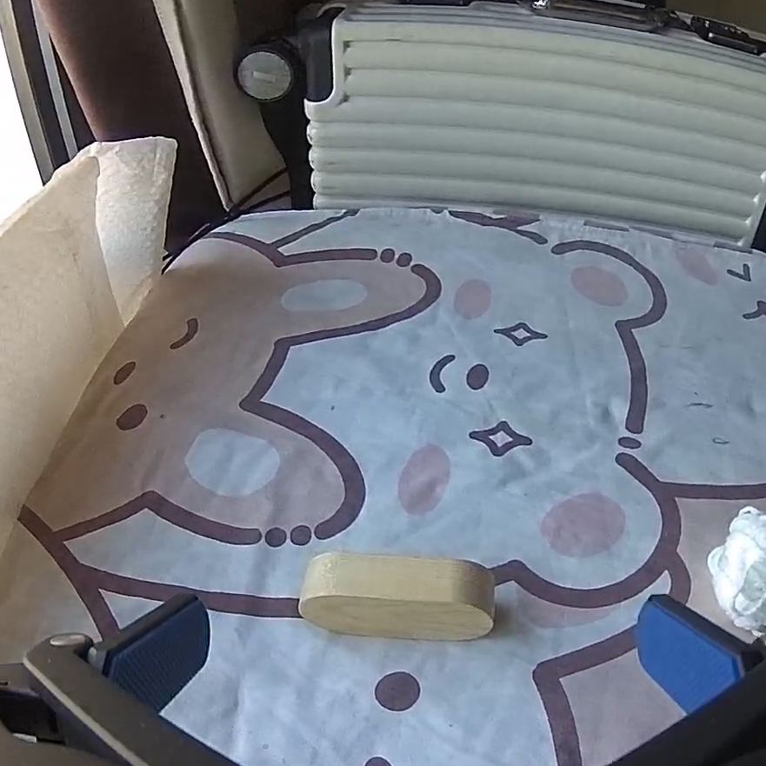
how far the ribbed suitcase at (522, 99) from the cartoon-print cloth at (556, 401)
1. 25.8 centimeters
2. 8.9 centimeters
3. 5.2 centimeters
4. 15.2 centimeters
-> 1
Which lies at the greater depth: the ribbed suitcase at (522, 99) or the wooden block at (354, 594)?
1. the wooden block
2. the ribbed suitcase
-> 2
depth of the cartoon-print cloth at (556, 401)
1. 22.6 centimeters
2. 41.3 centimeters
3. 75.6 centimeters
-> 2
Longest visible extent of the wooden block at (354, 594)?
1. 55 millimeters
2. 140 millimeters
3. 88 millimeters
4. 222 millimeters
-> 3
